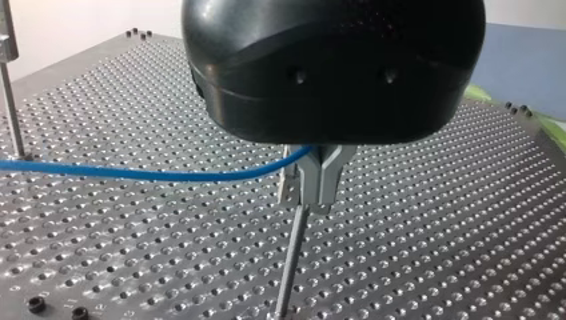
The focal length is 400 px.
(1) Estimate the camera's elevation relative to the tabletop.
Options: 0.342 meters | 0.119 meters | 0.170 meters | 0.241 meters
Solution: 0.241 meters
